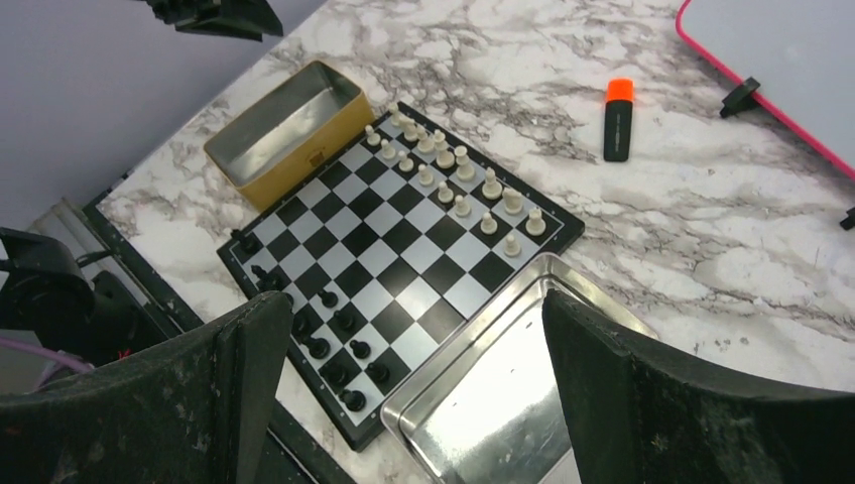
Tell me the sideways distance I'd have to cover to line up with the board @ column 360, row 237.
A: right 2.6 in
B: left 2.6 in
B

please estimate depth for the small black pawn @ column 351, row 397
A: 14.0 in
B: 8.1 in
A

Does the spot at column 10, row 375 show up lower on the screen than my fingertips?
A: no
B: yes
B

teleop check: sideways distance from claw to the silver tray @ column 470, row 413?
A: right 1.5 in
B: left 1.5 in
A

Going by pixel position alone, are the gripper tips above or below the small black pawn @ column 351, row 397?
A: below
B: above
B

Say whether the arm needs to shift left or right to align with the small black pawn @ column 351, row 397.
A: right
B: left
B

